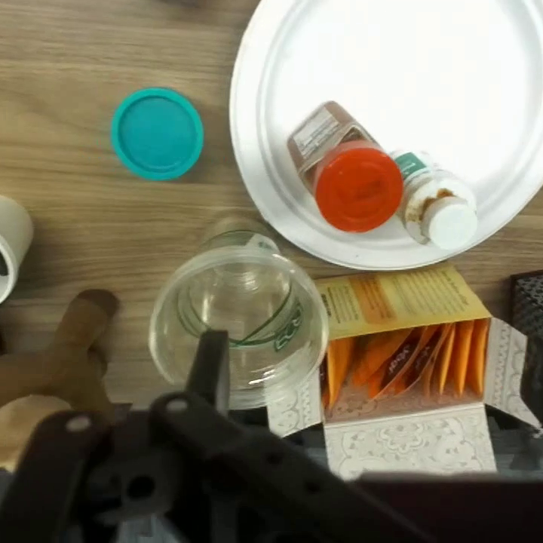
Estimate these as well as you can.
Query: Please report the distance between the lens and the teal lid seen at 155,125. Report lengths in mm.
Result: 307
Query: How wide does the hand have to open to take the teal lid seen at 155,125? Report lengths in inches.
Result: 2.0
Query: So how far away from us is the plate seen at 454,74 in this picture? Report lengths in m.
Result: 0.353
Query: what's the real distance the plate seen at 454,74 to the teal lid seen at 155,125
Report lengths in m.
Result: 0.192
